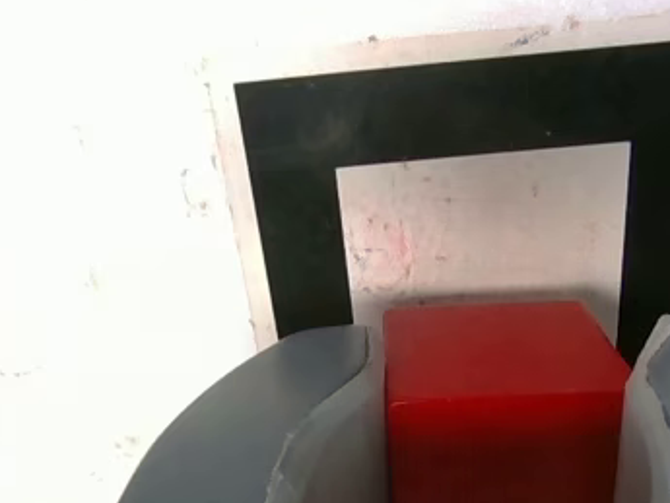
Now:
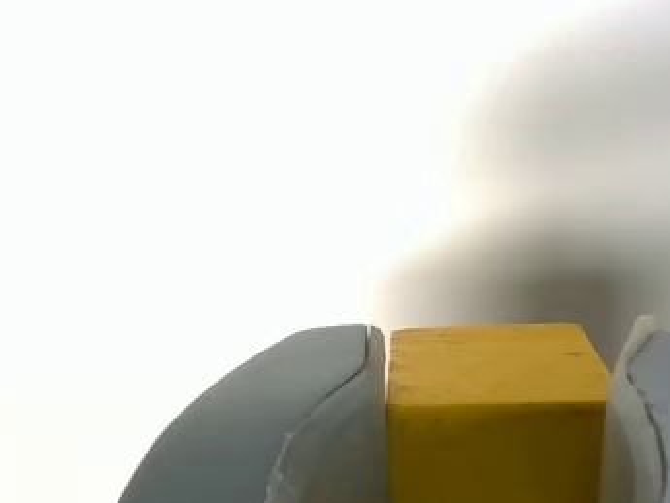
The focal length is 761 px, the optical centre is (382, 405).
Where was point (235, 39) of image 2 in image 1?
out of view
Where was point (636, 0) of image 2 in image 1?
out of view
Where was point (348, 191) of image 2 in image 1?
out of view
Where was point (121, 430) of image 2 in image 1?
out of view
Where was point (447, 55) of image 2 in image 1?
out of view
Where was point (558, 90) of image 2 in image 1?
out of view
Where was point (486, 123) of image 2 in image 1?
out of view
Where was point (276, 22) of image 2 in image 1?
out of view
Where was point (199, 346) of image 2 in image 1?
out of view
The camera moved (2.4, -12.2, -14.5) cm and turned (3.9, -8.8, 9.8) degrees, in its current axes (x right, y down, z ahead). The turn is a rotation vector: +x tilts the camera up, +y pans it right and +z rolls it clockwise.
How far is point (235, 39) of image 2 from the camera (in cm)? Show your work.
Match in image 1: out of view, so can't triangulate
Depth by eye ≈ 21.1 cm
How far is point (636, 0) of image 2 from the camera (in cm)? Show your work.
Match in image 1: out of view, so can't triangulate
Depth by eye ≈ 20.2 cm
